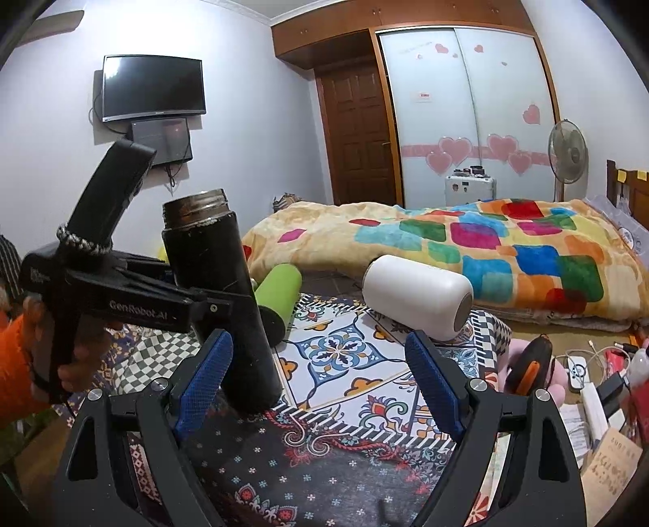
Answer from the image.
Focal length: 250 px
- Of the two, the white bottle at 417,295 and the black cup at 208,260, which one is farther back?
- The white bottle.
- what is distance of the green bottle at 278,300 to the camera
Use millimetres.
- About 333 mm.
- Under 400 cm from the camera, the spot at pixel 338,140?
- Yes.
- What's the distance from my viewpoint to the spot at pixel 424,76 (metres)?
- About 1.470 m.
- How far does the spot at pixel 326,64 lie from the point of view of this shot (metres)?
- About 2.245 m.
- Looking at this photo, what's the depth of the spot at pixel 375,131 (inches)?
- About 94.8 in.
